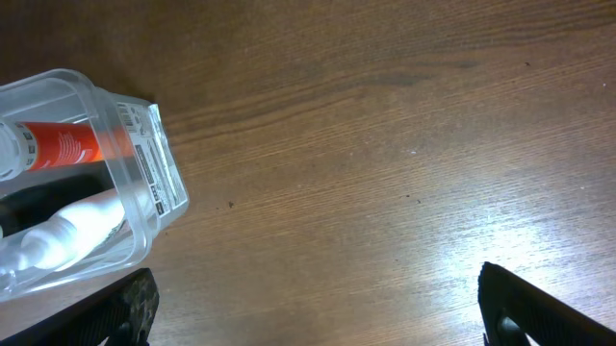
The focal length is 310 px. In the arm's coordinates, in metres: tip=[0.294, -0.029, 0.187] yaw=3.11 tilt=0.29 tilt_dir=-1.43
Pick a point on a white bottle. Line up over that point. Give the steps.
White bottle: pixel (59, 241)
Going straight down, the gripper lands at: (317, 180)
Offset right in the image ≈ -0.156 m
Offset up in the image ≈ -0.022 m
Image right, in the arm's axes = (cos(yaw), sin(yaw)) = (cos(3.11), sin(3.11)) = (-1.000, 0.032)
Image up, in the arm's axes = (-sin(yaw), cos(yaw)) = (-0.032, -1.000)
Move = offset right × image right + offset up × image up = -0.156 × (-1.000, 0.032) + (-0.022) × (-0.032, -1.000) = (0.157, 0.017) m
Goal = tip + move = (0.294, -0.029) + (0.157, 0.017) = (0.451, -0.012) m
Length of the move = √(0.157² + 0.017²) = 0.158 m
Lined up before the move (within 0.02 m)? 0.158 ≥ 0.02, so no
